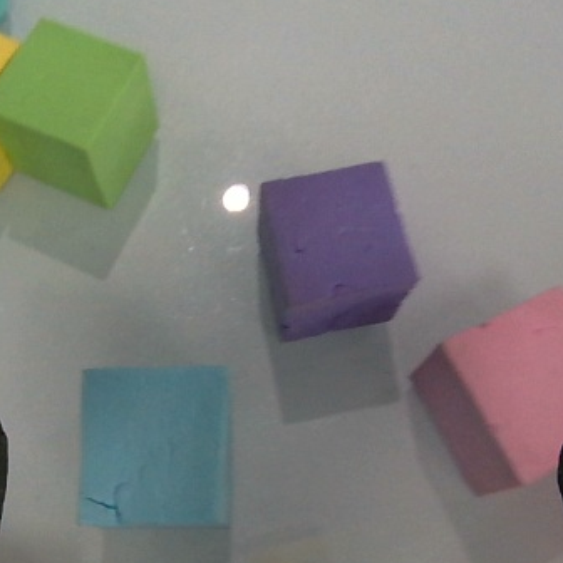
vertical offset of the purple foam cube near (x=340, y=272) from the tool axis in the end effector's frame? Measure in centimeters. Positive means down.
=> 6.1
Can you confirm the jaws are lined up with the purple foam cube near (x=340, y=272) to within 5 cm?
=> no
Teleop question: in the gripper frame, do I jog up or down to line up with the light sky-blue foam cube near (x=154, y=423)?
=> down
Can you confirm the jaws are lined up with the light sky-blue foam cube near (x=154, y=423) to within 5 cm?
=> no
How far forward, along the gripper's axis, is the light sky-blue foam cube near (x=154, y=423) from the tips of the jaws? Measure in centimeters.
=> 12.5
